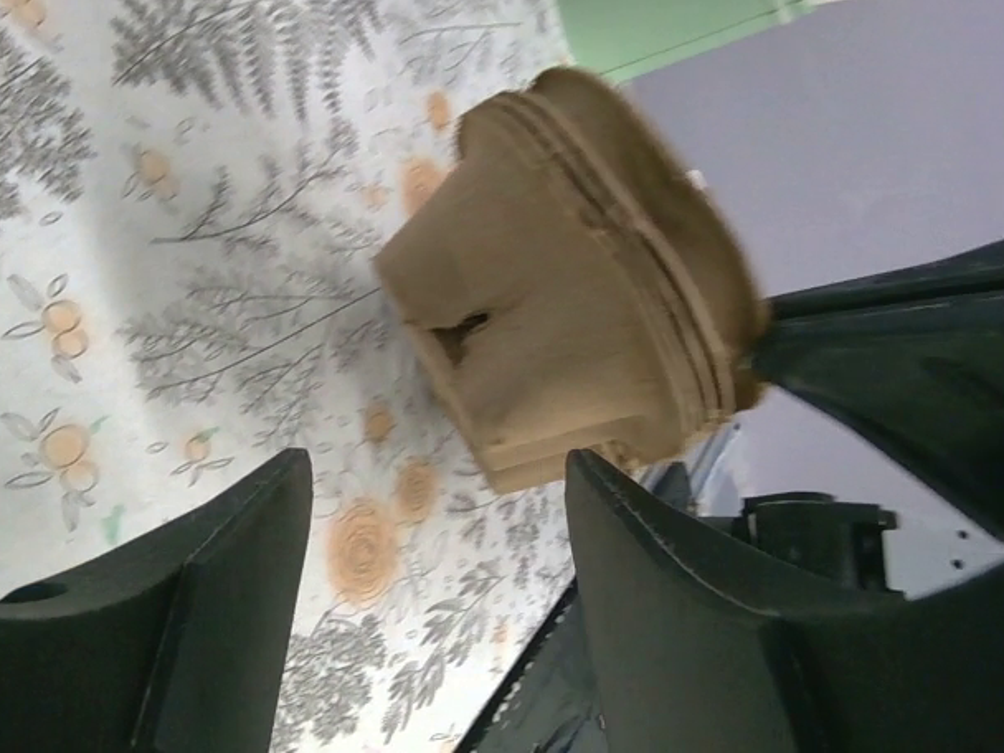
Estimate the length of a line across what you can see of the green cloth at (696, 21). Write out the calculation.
Actual size ≈ 15.2 cm
Endpoints: (563, 21), (785, 21)
Size in pixels = 785 - 563 = 222 px
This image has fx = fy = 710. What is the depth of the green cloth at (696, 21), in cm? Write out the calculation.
Distance = focal length · actual size / size in pixels = 710 · 15.2 / 222 = 48.6 cm
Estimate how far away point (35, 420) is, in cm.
19.3
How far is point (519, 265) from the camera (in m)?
0.172
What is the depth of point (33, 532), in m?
0.189
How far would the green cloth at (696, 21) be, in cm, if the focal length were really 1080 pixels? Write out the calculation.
Distance = focal length · actual size / size in pixels = 1080 · 15.2 / 222 = 73.9 cm
